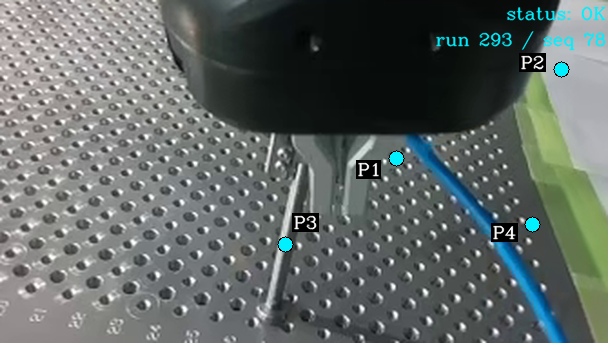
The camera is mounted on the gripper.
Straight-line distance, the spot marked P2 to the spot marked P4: 0.277 m.
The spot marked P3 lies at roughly 0.270 m from the camera.
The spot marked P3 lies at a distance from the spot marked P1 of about 0.190 m.
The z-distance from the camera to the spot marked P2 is 0.607 m.
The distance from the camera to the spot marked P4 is 0.403 m.
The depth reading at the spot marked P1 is 0.435 m.
